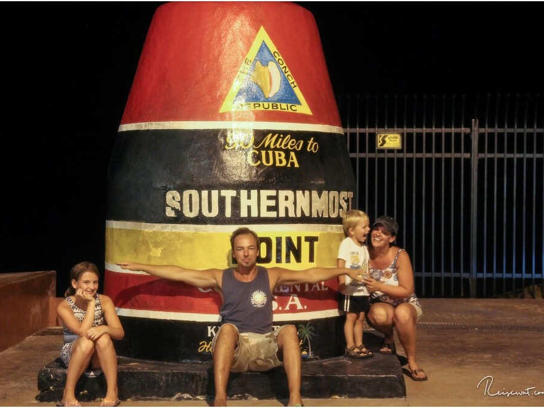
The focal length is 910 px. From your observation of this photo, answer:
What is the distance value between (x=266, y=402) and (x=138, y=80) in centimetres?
240

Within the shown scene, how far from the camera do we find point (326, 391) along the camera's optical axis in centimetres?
552

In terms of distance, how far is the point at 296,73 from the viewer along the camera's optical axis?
20.0 ft

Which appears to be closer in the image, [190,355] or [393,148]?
[190,355]

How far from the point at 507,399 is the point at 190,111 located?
2700 millimetres

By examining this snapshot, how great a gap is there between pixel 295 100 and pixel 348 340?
5.40ft

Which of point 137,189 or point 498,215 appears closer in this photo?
point 137,189

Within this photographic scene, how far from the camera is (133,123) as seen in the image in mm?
6191

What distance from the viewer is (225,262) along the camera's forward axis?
5.78 metres

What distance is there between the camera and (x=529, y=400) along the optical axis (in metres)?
5.58

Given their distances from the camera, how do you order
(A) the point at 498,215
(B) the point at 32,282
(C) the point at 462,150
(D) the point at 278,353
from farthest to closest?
(A) the point at 498,215
(C) the point at 462,150
(B) the point at 32,282
(D) the point at 278,353

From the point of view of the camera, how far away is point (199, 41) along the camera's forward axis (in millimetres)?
6041

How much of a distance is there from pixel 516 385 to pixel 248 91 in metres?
2.60

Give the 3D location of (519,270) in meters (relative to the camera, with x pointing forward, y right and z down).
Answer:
(15.39, 4.19, 1.13)

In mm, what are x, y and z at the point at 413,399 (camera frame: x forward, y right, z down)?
(5547, 861, 1194)

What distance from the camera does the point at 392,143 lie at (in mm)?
10637

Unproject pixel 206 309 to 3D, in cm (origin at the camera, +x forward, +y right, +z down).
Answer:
(582, -42, 68)

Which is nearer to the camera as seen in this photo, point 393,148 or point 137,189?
point 137,189

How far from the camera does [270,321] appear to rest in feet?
18.1

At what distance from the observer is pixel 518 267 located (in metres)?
15.2

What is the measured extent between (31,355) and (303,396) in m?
2.47

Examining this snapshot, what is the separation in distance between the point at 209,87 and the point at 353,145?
313 inches

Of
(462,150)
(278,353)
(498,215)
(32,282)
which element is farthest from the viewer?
(498,215)
